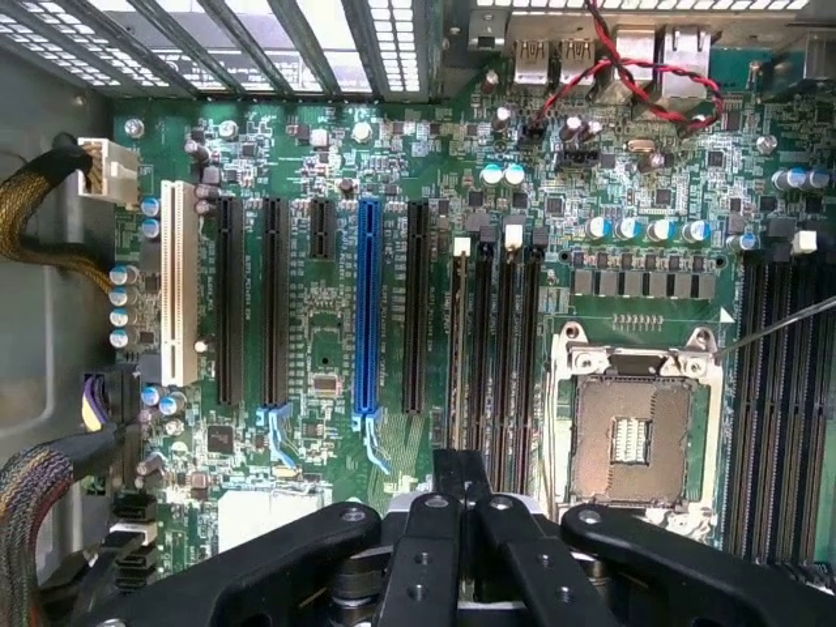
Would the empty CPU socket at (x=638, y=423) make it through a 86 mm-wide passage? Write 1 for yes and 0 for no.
1
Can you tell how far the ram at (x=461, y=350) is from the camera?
Approximately 223 mm.
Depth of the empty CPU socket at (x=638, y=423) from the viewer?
Approximately 224 mm.
